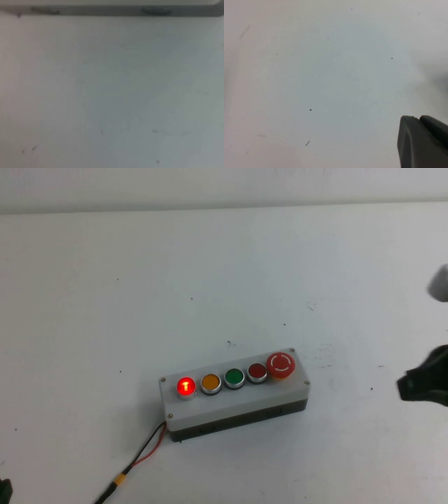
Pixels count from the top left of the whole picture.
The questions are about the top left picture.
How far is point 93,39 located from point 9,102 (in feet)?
0.328

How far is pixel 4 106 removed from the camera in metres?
0.379

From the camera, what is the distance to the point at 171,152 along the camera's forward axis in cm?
31.2

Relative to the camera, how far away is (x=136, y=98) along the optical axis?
32.8 cm

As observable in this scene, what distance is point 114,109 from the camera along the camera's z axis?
1.099 feet

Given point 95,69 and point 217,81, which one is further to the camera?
point 95,69

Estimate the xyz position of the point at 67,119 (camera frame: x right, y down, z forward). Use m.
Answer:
(-0.038, 0.031, 0.352)

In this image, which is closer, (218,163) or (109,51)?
(218,163)

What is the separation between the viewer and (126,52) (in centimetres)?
33.5

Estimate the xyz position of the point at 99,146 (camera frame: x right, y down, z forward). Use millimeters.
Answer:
(-10, 53, 338)

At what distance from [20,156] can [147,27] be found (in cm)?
16.4

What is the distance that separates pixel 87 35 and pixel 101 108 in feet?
0.212

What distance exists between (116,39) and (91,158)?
0.103 meters

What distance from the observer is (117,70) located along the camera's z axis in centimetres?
33.7

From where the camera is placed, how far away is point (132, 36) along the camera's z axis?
333mm

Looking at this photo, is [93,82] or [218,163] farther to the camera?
[93,82]

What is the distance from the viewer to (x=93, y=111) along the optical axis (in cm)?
34.2

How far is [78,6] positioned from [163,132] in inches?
4.71

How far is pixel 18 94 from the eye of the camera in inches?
14.74

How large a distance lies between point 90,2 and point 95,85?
0.256ft

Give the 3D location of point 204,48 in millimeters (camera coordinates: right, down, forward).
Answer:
(72, -27, 308)
